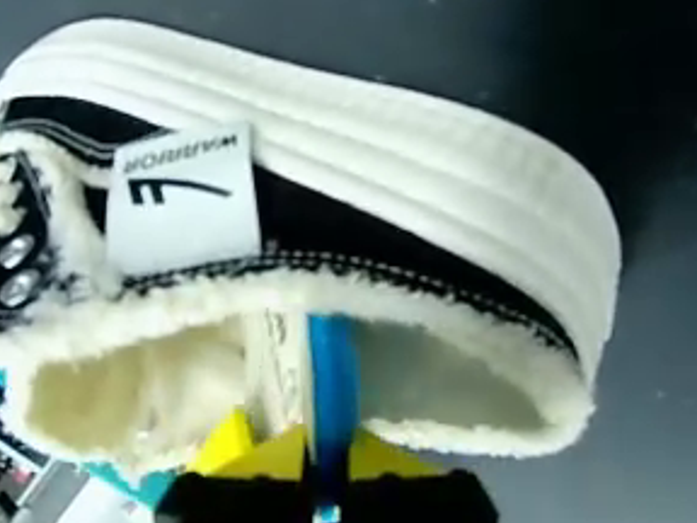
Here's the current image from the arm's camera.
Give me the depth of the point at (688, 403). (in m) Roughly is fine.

0.14 metres

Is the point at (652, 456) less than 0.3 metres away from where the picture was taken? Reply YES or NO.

YES

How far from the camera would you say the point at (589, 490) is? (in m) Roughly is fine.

0.22 metres

